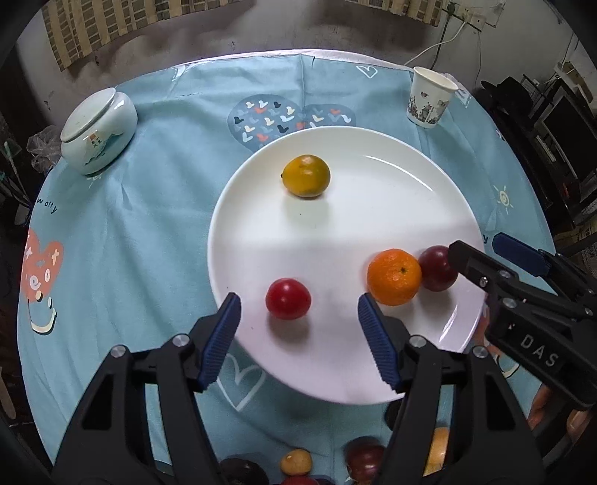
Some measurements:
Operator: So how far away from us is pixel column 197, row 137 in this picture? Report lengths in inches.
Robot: 9.8 in.
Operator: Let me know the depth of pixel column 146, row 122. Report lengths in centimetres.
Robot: 26.5 cm.
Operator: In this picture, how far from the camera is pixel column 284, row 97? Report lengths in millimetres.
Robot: 283 mm.
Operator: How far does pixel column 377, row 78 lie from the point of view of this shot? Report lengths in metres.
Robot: 0.319 m.
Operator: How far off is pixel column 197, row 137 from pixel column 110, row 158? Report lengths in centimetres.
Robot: 13.7 cm.
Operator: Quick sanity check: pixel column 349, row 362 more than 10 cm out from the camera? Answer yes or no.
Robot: Yes.
